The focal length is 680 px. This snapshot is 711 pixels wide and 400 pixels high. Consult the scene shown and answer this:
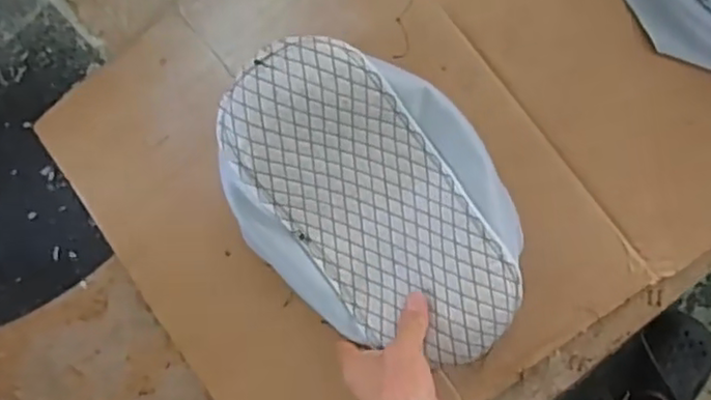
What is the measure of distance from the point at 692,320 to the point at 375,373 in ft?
3.09

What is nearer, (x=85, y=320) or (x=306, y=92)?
(x=306, y=92)

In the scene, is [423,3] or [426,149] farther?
[423,3]

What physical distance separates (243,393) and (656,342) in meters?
0.87

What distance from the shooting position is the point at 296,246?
0.61 m

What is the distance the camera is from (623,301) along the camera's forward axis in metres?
0.62

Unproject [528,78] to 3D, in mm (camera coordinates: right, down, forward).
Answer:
(164, -116, 644)

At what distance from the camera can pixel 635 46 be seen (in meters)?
0.63

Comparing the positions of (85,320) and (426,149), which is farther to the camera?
(85,320)

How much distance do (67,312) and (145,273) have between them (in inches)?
3.72

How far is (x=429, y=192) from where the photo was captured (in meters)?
0.60

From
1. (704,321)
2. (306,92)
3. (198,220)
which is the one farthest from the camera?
(704,321)

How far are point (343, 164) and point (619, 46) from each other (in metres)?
0.28

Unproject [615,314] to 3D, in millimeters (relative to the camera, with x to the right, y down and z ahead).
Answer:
(238, 105, 622)

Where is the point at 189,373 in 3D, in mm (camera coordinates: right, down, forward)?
(-168, 175, 684)

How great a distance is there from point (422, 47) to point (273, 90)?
18.6cm

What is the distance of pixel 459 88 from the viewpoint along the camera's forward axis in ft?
2.16

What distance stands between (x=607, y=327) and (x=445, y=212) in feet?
0.63

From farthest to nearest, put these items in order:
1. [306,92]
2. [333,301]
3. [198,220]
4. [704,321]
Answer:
[704,321] > [198,220] > [333,301] > [306,92]

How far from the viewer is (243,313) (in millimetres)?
670

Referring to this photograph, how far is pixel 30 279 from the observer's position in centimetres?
70.1

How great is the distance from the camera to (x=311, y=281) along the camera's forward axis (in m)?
0.61

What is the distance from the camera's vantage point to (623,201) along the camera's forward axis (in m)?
0.63
